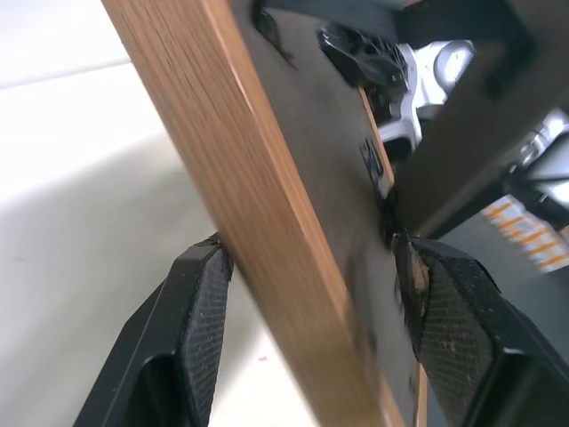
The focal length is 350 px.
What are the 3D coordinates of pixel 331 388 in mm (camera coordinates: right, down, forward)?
(12, 45, 90)

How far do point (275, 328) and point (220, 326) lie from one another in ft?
0.046

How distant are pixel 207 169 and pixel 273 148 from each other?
0.017 m

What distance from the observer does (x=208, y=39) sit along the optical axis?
7.0 cm

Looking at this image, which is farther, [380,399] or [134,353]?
[380,399]

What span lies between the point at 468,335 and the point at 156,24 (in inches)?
3.47

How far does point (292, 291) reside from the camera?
8.4cm

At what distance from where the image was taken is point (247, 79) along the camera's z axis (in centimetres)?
7.3

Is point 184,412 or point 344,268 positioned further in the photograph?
point 344,268

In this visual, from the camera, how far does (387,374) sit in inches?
3.92

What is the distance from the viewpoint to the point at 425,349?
8.4cm

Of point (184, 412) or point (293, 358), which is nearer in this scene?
point (184, 412)

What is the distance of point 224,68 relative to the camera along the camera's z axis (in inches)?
2.81

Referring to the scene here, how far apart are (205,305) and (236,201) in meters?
0.024

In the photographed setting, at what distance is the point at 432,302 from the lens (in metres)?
0.079

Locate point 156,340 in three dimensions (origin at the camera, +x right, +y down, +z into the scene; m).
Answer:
(-0.022, 0.022, 0.061)

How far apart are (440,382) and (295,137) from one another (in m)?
0.066

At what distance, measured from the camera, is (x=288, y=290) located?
8.4 cm

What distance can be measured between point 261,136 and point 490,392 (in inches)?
2.55

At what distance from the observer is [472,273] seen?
2.88 inches

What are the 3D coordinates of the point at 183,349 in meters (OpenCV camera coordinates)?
(-0.017, 0.023, 0.061)
